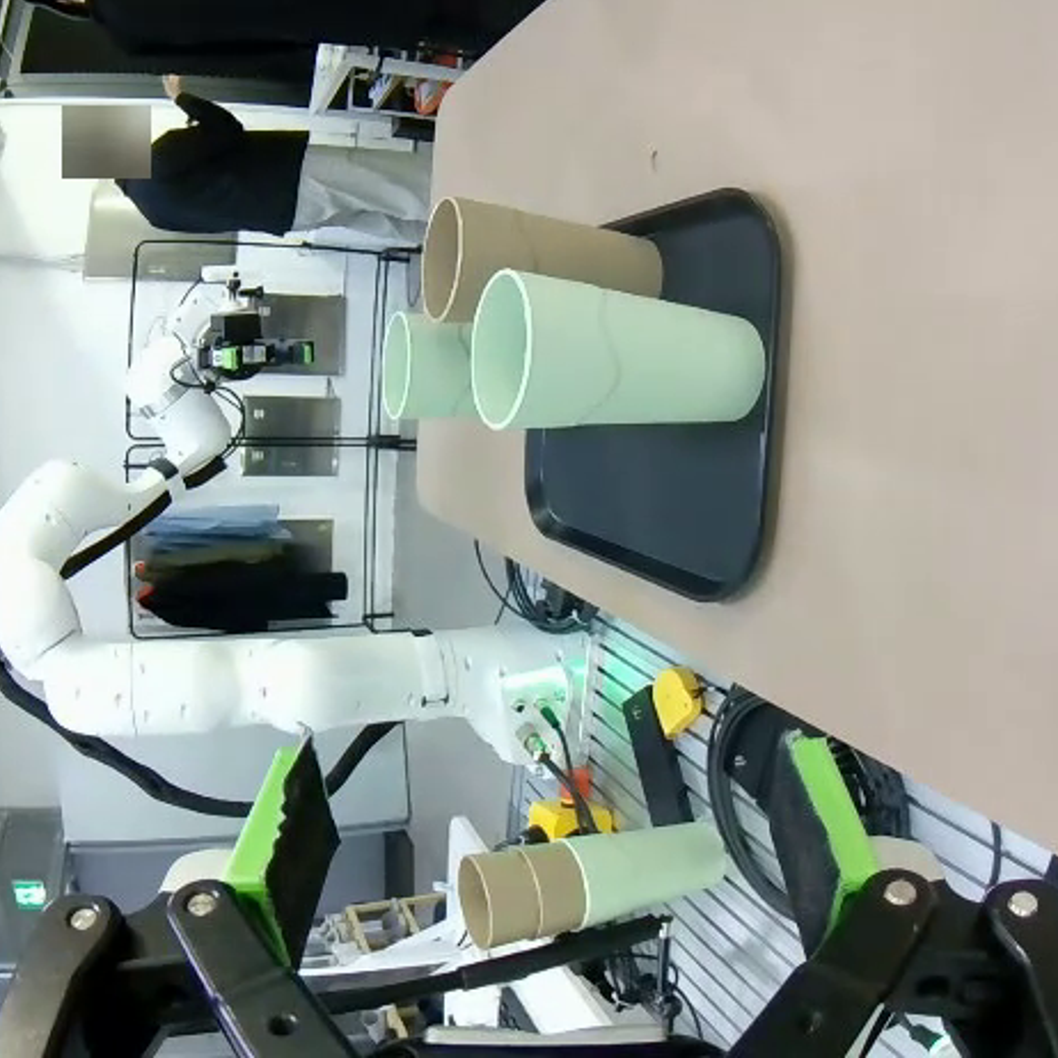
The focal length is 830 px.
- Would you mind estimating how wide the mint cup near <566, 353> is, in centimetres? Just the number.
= 7.1
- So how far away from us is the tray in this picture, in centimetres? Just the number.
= 57.2
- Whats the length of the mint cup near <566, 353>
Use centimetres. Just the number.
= 17.3
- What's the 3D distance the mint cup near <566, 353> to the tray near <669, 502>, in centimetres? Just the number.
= 19.1
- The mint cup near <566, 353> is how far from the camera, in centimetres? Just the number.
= 41.1
